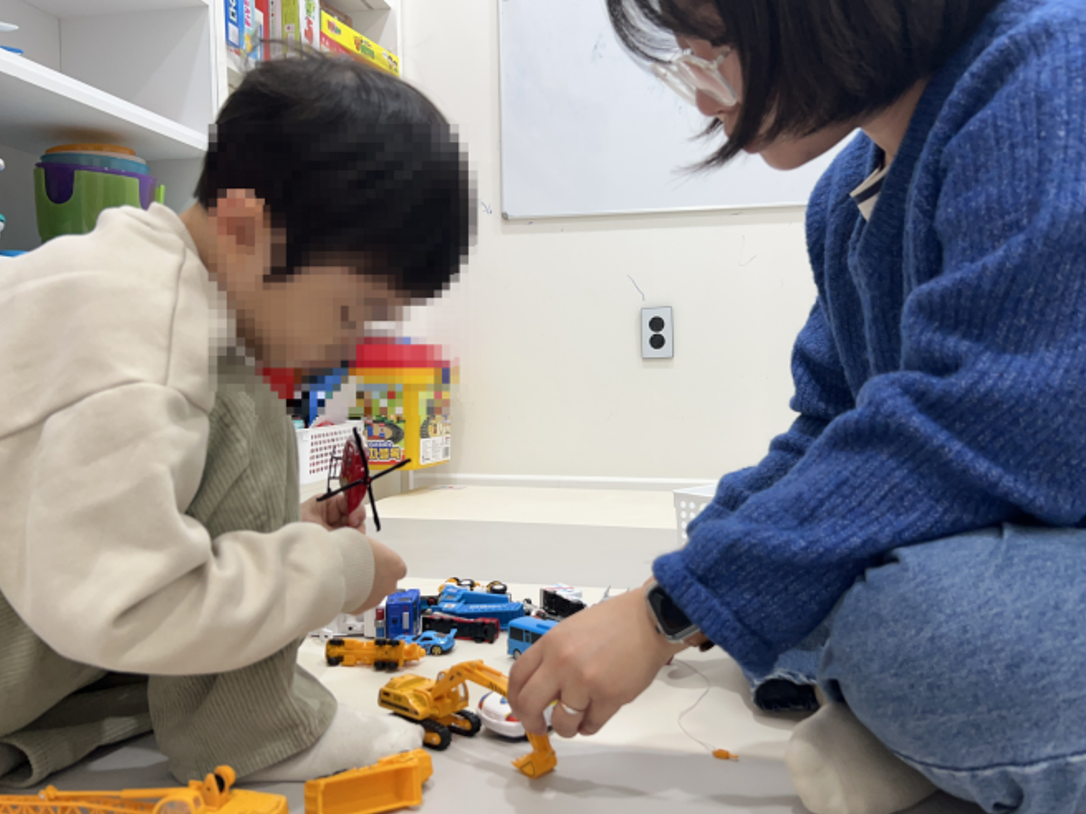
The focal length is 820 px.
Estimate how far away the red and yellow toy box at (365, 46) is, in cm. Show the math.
Edge pixels: (320, 26), (398, 74)
Actual size ≈ 20.4 cm
Apparent size = √((398 - 320)² + (74 - 26)²) = 92 px
Depth = focal length × actual size / apparent size = 820 × 20.4 / 92 = 181.8 cm
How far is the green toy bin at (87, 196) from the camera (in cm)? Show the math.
Edge pixels: (35, 201), (154, 195)
Actual size ≈ 15.8 cm
Apparent size = √((154 - 35)² + (201 - 195)²) = 119 px
Depth = focal length × actual size / apparent size = 820 × 15.8 / 119 = 108.9 cm
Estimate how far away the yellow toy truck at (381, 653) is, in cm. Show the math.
Edge pixels: (325, 651), (425, 655)
Actual size ≈ 9.7 cm
Apparent size = √((425 - 325)² + (655 - 651)²) = 100 px
Depth = focal length × actual size / apparent size = 820 × 9.7 / 100 = 79.5 cm
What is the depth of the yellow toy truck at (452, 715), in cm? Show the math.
Edge pixels: (377, 699), (554, 752)
Actual size ≈ 14.6 cm
Apparent size = √((554 - 377)² + (752 - 699)²) = 185 px
Depth = focal length × actual size / apparent size = 820 × 14.6 / 185 = 64.7 cm
